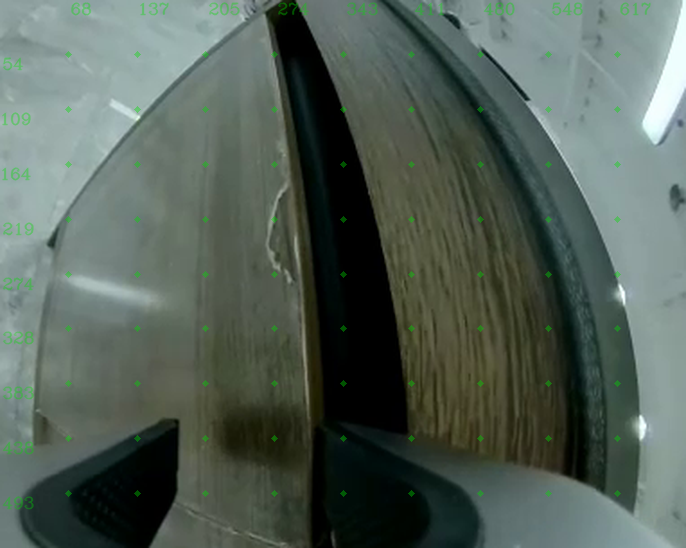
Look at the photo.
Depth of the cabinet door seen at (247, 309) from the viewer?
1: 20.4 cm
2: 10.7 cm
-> 2
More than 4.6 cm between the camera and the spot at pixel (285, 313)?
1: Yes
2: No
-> 1
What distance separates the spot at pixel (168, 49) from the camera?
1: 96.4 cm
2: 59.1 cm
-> 1
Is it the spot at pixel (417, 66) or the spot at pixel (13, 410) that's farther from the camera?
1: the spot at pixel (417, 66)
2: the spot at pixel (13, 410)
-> 2
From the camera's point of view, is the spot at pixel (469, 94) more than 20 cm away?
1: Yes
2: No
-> 2
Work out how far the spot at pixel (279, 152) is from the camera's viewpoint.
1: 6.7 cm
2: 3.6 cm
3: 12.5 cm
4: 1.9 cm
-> 3
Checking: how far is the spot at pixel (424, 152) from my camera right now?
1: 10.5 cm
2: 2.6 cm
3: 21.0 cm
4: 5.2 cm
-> 1
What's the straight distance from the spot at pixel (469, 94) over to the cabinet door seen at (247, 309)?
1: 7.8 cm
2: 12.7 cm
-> 2
